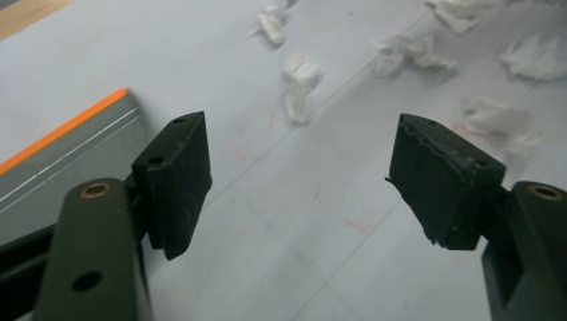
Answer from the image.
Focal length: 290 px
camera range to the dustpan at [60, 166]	0.23m
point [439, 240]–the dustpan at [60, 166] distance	0.26m
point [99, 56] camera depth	0.28m
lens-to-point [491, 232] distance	0.07m
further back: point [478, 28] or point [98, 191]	point [478, 28]
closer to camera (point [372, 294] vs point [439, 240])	point [439, 240]
